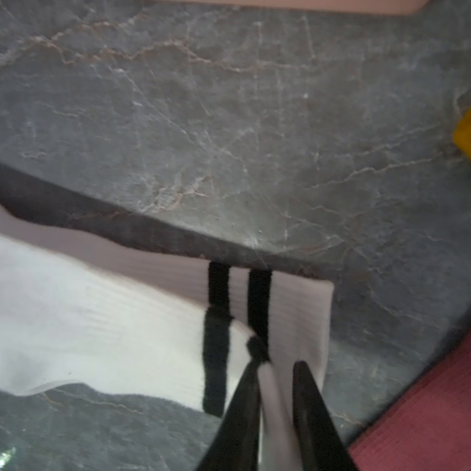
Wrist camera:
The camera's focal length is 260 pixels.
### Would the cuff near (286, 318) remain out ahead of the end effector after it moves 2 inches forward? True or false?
false

